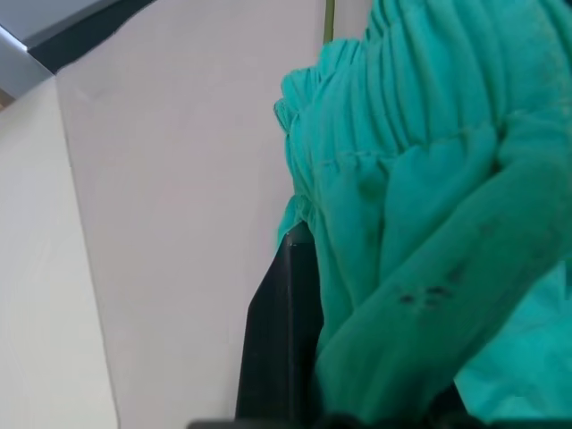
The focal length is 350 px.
In this picture, how far from the camera is the spot at pixel (x=317, y=248)?
72 millimetres

Compared with the spot at pixel (x=139, y=387), is the spot at pixel (x=327, y=253) closer to the camera? Write 1 for yes and 0 for no.
1

How far are the spot at pixel (x=458, y=302) and the spot at pixel (x=481, y=277) from each other?
6 millimetres

How far into the scene is the spot at pixel (x=37, y=318), counting from the camera?
313 millimetres

Quick sanity check: the spot at pixel (x=481, y=277) more than 100 millimetres out from the camera? Write 1 for yes and 0 for no.
0

the depth at the spot at pixel (x=458, y=302)?
64 millimetres

Estimate, in the real 3D scene, the distance from the spot at pixel (x=317, y=248) to the spot at pixel (x=327, y=253).
3 millimetres

